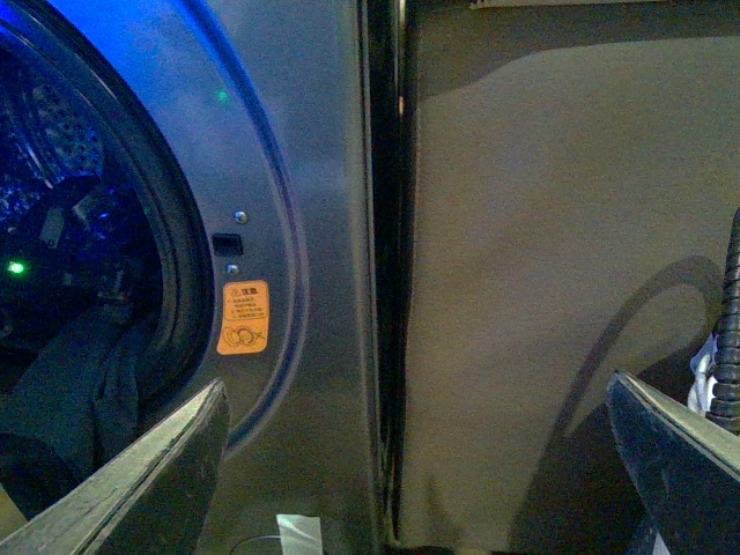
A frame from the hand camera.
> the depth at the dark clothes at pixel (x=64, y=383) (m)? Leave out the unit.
0.357
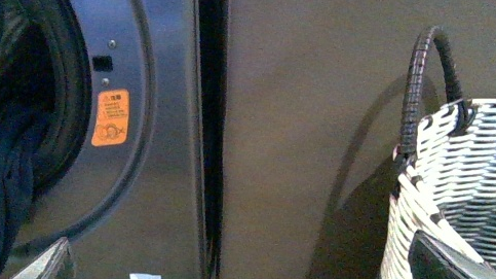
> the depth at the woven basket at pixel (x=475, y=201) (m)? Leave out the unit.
0.369
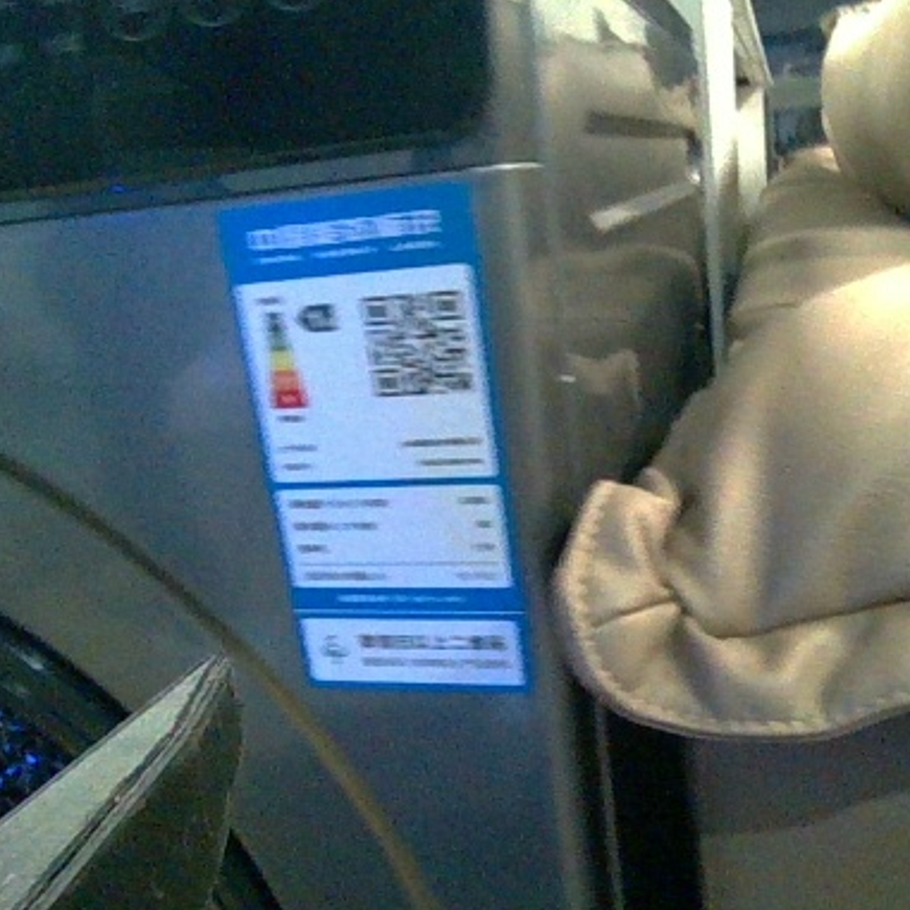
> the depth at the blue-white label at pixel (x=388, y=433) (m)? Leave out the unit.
0.241
